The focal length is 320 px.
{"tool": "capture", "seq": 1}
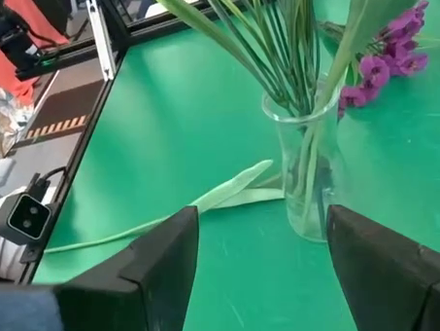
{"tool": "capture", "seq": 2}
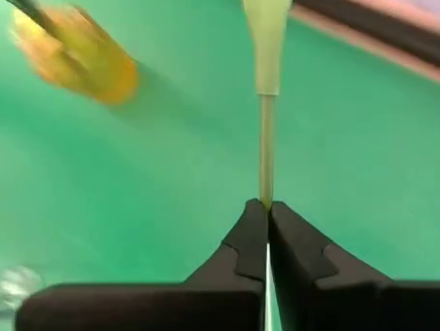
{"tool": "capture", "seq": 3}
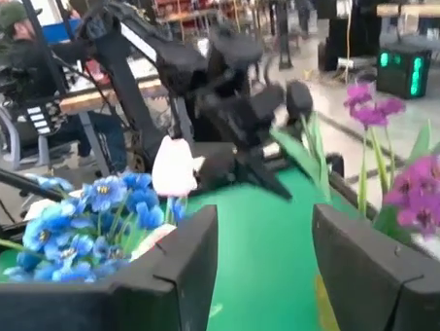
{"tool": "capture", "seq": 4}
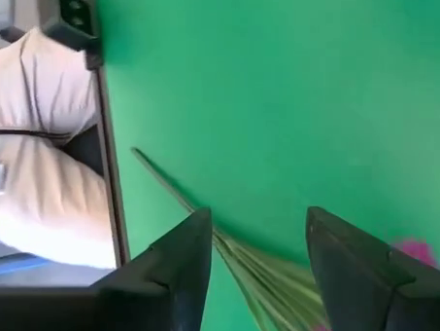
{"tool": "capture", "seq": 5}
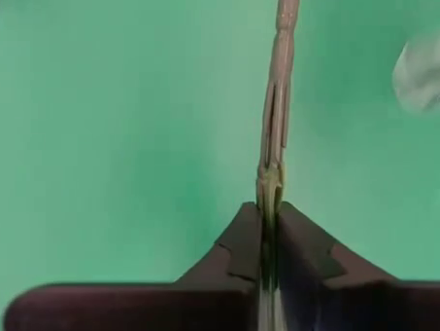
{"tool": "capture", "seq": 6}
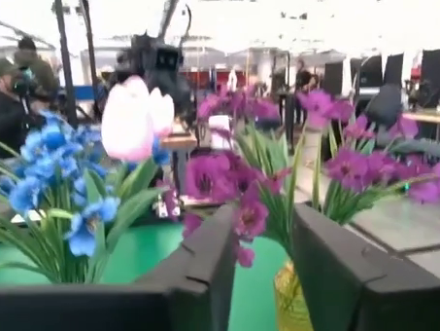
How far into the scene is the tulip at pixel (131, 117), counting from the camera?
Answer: The tulip at pixel (131, 117) sits about 19.6 cm away.
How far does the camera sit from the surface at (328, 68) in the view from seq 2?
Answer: Estimated at 25.7 cm.
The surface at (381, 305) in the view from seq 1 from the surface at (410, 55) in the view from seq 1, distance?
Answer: It's about 34.9 cm.
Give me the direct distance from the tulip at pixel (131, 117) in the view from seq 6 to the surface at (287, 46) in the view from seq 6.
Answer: I'd say 501.2 cm.
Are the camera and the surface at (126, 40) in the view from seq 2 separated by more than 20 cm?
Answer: yes
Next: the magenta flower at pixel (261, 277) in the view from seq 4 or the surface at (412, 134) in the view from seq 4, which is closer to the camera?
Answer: It looks like the surface at (412, 134) in the view from seq 4 is nearer.
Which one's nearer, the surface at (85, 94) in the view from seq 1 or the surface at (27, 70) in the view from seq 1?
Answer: Closer: the surface at (27, 70) in the view from seq 1
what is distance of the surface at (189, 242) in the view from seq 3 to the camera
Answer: About 7.5 cm.
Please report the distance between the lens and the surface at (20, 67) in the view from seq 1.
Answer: The depth is 70.5 cm.
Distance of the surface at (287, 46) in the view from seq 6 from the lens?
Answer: Somewhere near 476.0 cm.
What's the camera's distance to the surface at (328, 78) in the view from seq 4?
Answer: 23.3 cm from the camera.
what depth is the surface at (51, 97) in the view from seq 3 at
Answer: Approximately 191.8 cm.
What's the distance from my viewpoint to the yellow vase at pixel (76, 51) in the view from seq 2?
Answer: 27.2 cm, roughly.
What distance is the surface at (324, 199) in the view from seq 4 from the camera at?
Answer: Estimated at 23.1 cm.
